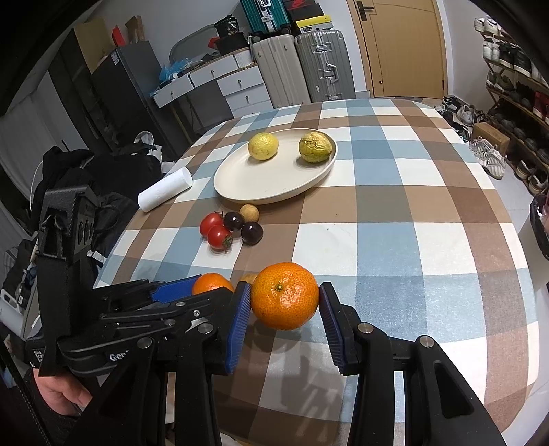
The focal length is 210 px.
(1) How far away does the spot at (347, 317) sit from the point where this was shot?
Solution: 0.085 m
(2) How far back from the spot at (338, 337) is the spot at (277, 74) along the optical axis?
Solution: 1.128 m
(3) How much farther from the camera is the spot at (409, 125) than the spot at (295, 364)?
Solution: 0.179 m
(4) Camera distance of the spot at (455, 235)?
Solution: 0.173 m
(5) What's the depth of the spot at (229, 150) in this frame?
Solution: 0.446 m
